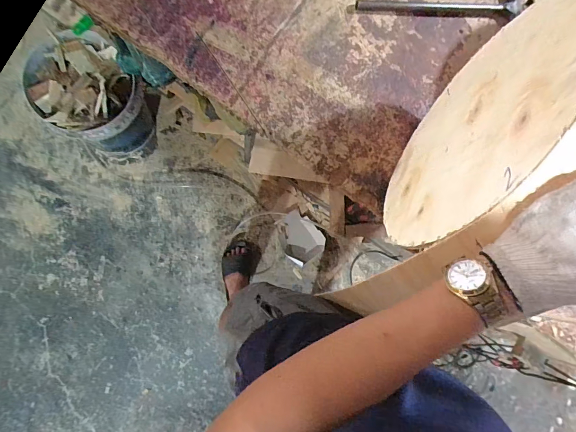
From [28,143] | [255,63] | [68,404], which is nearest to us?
[255,63]

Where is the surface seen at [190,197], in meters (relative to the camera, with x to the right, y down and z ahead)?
(-0.343, -0.066, 1.210)

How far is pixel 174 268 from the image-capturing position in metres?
1.21

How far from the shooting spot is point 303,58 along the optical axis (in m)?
0.56

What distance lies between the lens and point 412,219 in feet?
1.39

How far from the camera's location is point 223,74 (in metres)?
0.54

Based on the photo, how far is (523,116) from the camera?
0.32 meters

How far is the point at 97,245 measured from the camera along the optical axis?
1153 millimetres

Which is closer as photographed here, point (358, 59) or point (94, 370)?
point (358, 59)

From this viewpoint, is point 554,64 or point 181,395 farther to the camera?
point 181,395

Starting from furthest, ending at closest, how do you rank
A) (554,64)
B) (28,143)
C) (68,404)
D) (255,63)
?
(68,404)
(28,143)
(255,63)
(554,64)

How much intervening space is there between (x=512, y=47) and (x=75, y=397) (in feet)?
4.92

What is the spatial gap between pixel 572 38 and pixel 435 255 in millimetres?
231

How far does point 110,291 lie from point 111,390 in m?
0.35

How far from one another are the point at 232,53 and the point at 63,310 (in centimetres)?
108.5

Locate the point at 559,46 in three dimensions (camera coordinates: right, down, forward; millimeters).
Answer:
(254, -159, 322)

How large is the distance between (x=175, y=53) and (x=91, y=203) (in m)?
0.80

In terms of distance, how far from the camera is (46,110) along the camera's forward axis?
0.86 m

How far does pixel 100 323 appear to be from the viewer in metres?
1.20

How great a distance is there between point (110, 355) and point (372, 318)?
3.975 feet

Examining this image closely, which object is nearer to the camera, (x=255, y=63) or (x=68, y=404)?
(x=255, y=63)

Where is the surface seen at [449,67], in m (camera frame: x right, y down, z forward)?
(0.281, -0.259, 0.599)

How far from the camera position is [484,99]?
40.8 centimetres
